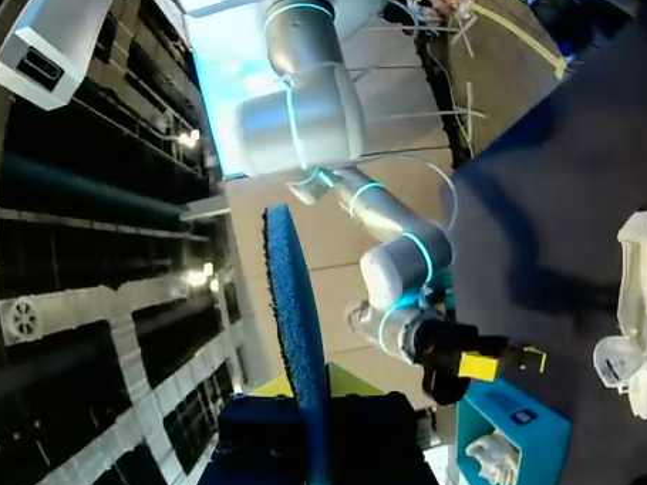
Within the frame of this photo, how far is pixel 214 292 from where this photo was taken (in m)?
7.239

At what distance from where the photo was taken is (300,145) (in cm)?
37.6

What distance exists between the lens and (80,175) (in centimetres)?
358.3

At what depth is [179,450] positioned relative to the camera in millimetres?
4649

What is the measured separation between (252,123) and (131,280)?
18.370 feet

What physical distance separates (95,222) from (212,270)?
3.525 metres

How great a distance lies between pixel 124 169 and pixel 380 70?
490.6cm

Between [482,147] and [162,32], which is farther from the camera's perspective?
[162,32]

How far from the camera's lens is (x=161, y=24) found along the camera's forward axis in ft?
17.131

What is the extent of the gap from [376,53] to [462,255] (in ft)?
6.930

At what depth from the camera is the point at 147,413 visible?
416.3 centimetres

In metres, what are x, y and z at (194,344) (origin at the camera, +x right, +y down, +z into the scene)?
(-2.993, 2.359, 6.222)

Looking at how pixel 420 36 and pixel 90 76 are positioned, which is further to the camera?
pixel 90 76

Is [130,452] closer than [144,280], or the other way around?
[130,452]

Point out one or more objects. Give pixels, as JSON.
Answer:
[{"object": "insole", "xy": [296, 329]}]

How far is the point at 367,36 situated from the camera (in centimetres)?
219.4

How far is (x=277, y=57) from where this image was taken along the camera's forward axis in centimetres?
39.5

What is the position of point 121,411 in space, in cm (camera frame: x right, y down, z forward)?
(-337.4, 281.0, 358.9)
